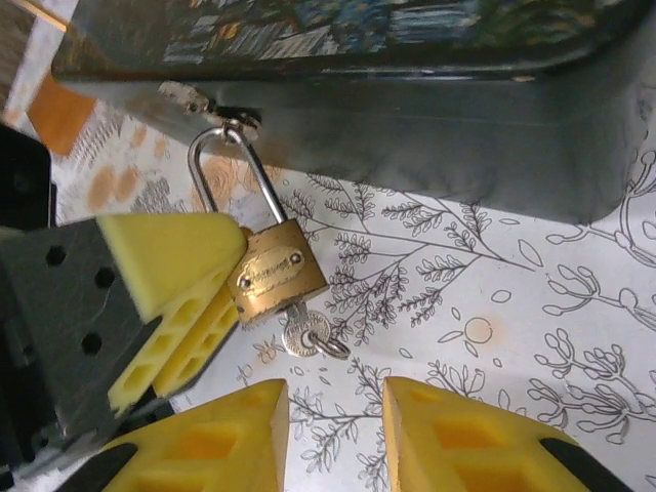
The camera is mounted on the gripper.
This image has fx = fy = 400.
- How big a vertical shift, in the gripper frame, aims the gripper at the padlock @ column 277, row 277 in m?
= up 0.010
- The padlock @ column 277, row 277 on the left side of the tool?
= yes
